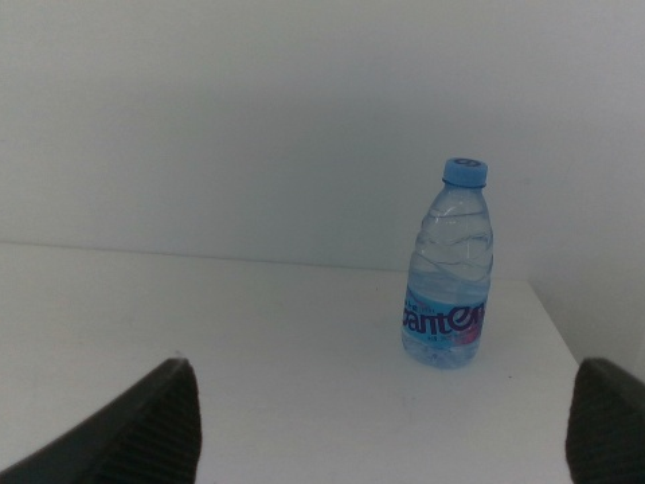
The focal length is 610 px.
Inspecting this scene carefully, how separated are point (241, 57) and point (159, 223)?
0.193 m

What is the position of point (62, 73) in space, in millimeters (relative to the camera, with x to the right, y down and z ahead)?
(-242, -158, 584)

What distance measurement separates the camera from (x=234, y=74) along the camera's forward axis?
0.576 meters

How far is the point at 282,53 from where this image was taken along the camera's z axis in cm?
56.6

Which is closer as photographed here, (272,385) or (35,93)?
(272,385)

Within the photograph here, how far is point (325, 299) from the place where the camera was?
0.573m

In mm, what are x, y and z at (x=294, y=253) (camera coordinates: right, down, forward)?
(-29, 12, 645)

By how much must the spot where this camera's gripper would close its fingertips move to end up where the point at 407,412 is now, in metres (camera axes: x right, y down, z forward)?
(0.048, 0.090, 0.312)

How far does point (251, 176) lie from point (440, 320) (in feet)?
0.843

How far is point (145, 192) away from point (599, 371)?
576 mm

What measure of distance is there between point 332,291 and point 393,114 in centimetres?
17.9

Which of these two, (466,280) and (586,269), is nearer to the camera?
(466,280)

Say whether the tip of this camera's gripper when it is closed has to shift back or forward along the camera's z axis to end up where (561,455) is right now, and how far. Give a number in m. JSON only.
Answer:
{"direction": "forward", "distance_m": 0.276}

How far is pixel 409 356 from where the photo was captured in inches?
19.39

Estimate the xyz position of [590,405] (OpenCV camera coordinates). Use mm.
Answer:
(48, 29, 107)

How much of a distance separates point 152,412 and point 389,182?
527mm

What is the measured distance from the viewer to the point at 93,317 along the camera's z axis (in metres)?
0.510

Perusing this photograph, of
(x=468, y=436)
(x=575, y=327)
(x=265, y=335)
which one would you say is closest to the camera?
(x=468, y=436)

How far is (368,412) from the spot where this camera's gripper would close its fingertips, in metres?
0.323

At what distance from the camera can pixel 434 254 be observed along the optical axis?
0.444 meters

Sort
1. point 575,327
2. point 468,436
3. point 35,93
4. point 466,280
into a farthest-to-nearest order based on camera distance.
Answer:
point 575,327, point 35,93, point 466,280, point 468,436

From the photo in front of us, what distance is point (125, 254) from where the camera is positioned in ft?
2.015

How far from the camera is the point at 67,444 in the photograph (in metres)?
0.086

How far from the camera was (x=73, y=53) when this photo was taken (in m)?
0.577

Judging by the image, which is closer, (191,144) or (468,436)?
(468,436)

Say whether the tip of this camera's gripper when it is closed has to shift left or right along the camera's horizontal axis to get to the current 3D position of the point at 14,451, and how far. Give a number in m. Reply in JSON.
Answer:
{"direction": "left", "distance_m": 0.195}

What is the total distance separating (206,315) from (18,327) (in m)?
0.142
